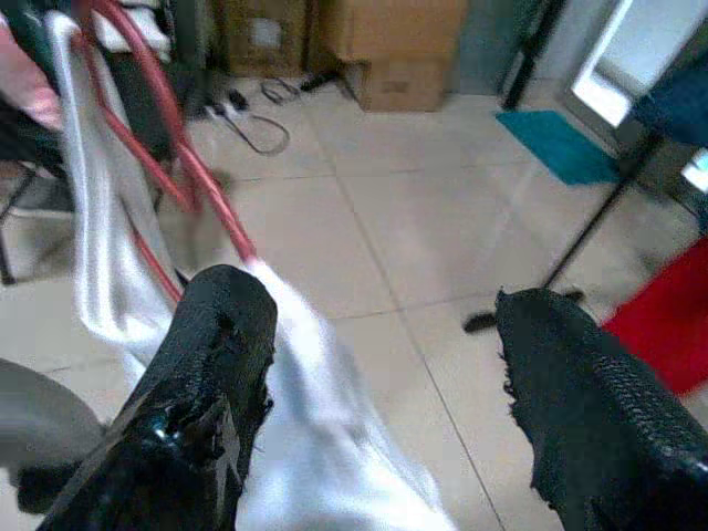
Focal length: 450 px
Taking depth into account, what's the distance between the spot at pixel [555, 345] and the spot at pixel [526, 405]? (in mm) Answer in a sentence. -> The vector from the spot at pixel [555, 345] to the spot at pixel [526, 405] has a length of 12 mm.
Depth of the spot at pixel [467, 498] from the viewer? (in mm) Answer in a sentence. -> The spot at pixel [467, 498] has a depth from the camera of 856 mm.
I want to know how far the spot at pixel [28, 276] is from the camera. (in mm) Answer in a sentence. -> In this image, the depth of the spot at pixel [28, 276] is roughly 1002 mm.
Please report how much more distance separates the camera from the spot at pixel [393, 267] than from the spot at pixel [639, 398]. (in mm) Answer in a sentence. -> The front-to-back separation from the spot at pixel [639, 398] back to the spot at pixel [393, 267] is 1080 mm.
